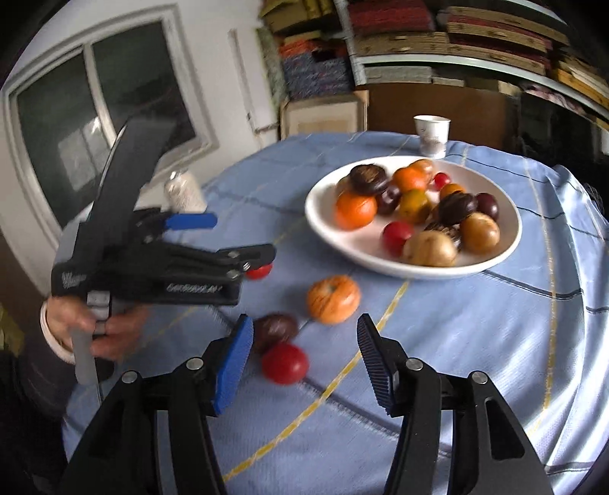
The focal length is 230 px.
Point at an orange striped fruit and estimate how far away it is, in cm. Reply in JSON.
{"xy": [333, 299], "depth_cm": 16.7}
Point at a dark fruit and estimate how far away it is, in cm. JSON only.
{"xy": [275, 329], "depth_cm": 15.4}
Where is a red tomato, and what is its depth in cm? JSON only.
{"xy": [284, 363], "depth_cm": 14.2}
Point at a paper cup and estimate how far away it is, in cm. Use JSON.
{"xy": [432, 135], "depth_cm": 36.5}
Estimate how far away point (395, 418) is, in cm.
11.7
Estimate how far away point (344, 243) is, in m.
0.234
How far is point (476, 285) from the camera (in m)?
0.172
